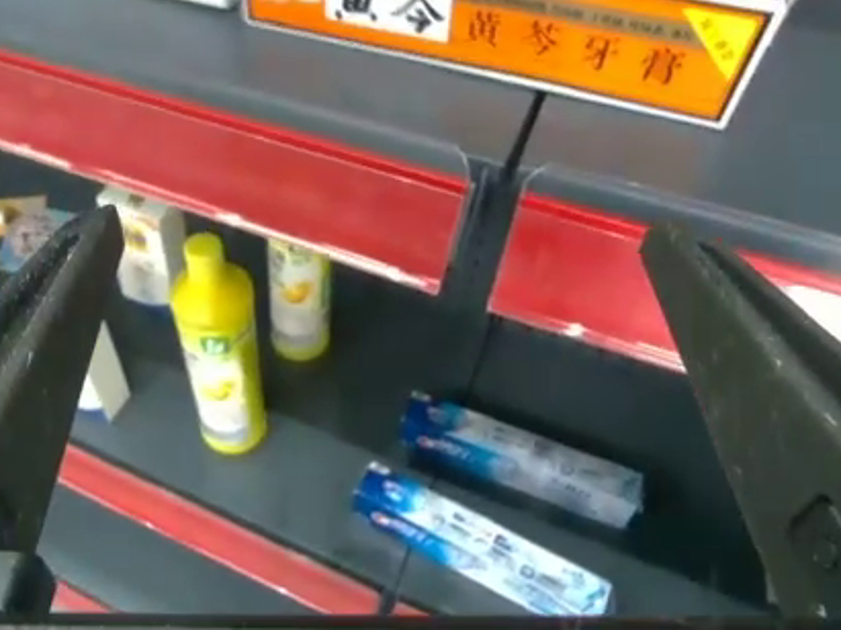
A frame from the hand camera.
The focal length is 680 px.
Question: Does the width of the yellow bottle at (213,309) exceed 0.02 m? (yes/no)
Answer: yes

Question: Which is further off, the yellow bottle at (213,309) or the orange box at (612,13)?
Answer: the yellow bottle

